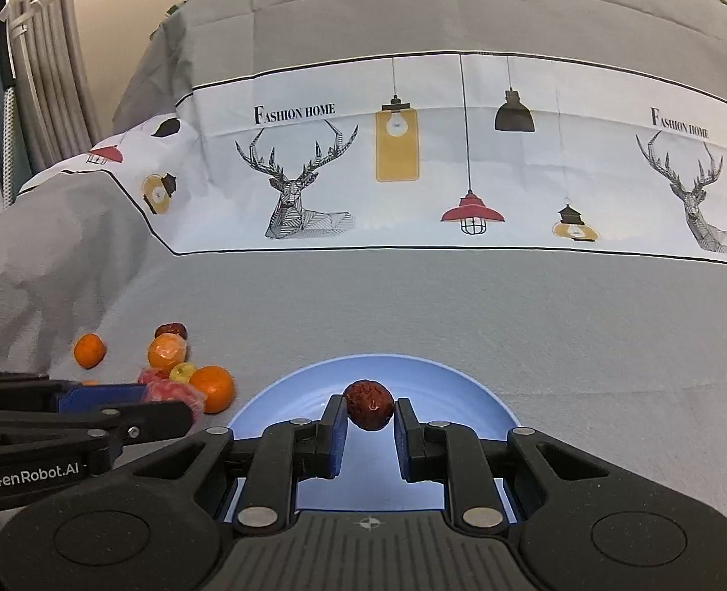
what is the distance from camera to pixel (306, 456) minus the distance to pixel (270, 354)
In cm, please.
I'd say -23.6 cm.
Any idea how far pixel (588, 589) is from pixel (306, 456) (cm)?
Around 7.6 cm.
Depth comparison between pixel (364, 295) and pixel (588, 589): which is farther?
The farther one is pixel (364, 295).
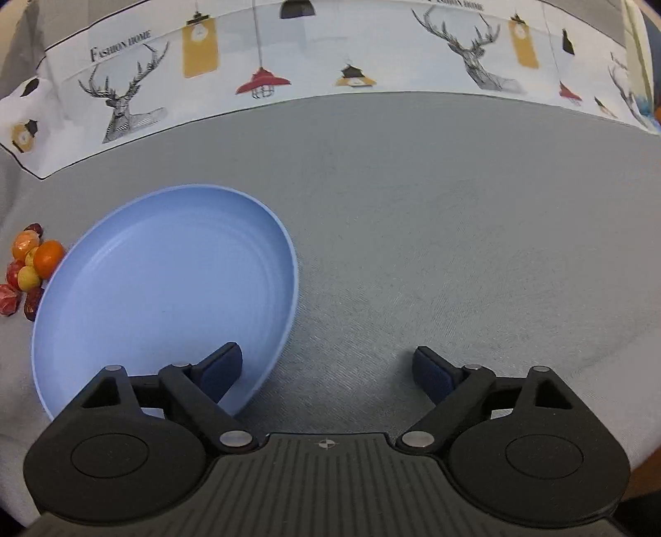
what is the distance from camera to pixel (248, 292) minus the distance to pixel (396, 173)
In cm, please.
I'd say -7.7 cm.
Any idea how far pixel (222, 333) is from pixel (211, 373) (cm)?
Around 6.5 cm.
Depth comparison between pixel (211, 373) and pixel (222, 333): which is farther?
The farther one is pixel (222, 333).
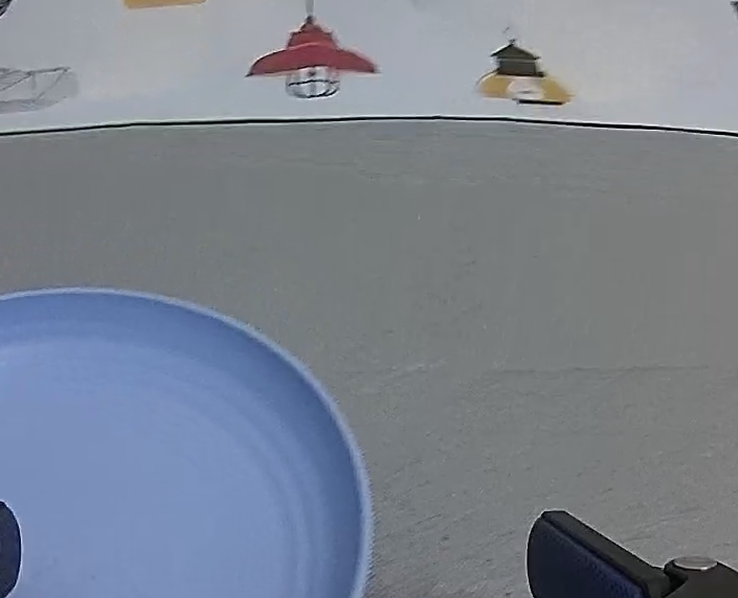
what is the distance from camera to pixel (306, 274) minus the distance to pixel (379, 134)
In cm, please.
I'd say -10.8 cm.
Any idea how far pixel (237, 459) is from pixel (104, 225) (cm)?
Around 16.8 cm.
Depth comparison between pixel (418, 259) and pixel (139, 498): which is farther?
The farther one is pixel (418, 259).
